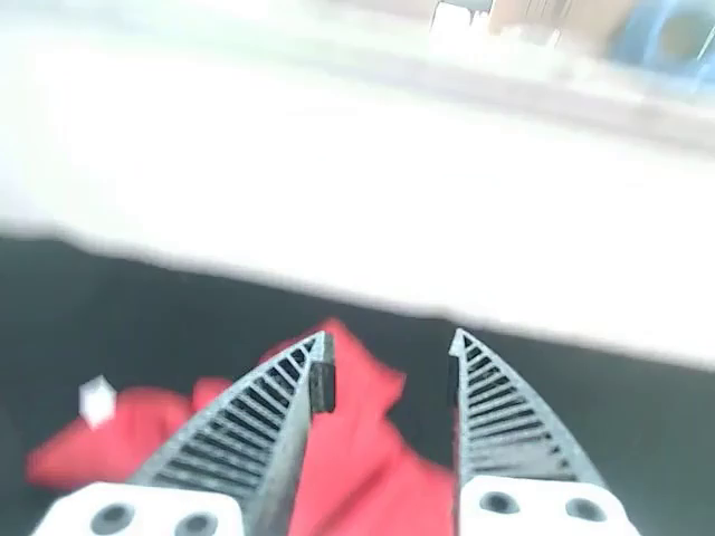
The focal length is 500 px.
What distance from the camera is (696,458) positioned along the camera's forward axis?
0.429 metres

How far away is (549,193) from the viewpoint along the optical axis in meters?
0.484

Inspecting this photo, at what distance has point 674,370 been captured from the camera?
0.544 m

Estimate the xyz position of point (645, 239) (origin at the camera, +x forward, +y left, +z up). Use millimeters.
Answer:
(501, -274, 29)

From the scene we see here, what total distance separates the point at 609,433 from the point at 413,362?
17.6cm

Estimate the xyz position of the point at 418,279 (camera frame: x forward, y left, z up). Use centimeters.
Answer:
(53.7, -5.4, -1.2)

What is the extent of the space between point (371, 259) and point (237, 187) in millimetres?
154

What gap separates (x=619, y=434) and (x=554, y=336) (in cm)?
13.7

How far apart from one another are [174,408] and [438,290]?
0.948 ft

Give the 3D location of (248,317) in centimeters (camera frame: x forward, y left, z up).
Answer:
(46.8, 11.1, -4.6)

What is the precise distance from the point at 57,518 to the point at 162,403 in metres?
0.315

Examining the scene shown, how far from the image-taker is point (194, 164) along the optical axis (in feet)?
1.607

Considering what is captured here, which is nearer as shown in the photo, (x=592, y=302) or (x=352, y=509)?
(x=352, y=509)

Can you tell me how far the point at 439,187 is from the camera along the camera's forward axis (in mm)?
489

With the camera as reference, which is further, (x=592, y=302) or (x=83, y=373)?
(x=592, y=302)

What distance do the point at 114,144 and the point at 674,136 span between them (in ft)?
1.687

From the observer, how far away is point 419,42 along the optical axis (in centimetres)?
42.3

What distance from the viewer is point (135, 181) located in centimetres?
50.1

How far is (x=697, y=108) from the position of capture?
43.8 cm

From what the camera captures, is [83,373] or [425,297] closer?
[83,373]

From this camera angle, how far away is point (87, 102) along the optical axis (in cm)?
46.3
